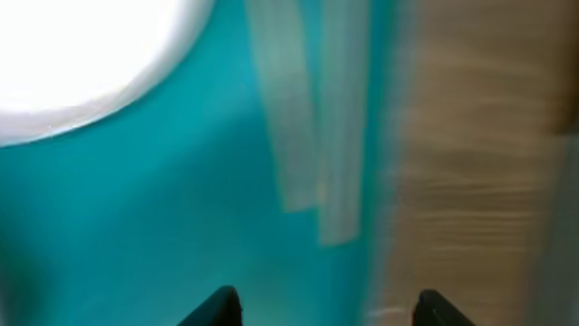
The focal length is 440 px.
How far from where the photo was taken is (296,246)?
244 mm

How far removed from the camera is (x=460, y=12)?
0.785 feet

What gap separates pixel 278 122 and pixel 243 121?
0.019 m

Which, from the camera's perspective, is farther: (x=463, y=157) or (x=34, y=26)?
(x=463, y=157)

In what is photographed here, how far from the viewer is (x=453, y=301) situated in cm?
25.6

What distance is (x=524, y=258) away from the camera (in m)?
0.243

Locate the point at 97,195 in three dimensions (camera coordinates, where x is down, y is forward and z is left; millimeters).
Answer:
(17, 236, 100)

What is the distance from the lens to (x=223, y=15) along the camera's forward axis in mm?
229

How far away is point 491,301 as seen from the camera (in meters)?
0.257

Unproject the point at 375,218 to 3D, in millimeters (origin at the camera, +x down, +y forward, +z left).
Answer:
(32, 248, -50)

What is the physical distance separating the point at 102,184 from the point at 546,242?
239 millimetres

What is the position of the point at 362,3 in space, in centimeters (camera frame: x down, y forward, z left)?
(-8.8, 23.4, -4.0)

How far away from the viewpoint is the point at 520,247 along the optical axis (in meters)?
0.248

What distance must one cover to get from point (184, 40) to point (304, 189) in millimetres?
101

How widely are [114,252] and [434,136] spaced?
18.7 centimetres

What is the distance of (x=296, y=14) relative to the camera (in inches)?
9.09

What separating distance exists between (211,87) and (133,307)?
12.5 cm

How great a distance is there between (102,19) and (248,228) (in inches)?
5.12

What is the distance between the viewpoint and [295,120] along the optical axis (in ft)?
0.777
